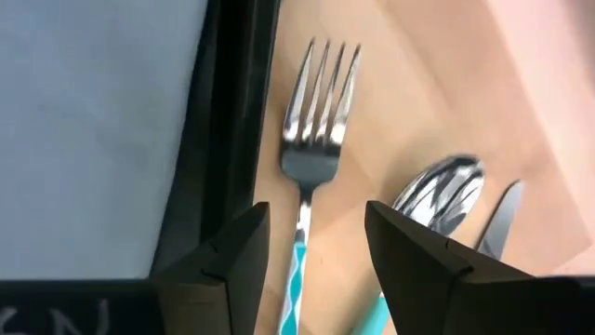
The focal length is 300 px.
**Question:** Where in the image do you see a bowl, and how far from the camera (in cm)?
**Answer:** I can't find the bowl in this picture.

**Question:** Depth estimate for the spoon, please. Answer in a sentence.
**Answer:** From the lens, the spoon is about 14.9 cm away.

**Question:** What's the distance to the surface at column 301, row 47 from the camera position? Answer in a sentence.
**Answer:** From the lens, the surface at column 301, row 47 is about 13.2 cm away.

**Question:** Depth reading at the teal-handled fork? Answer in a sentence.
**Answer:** The camera's distance to the teal-handled fork comes out to 13.8 cm.

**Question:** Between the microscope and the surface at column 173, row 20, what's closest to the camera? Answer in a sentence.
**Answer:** No microscope in view, so I can't say.

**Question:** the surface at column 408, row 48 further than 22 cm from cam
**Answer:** No

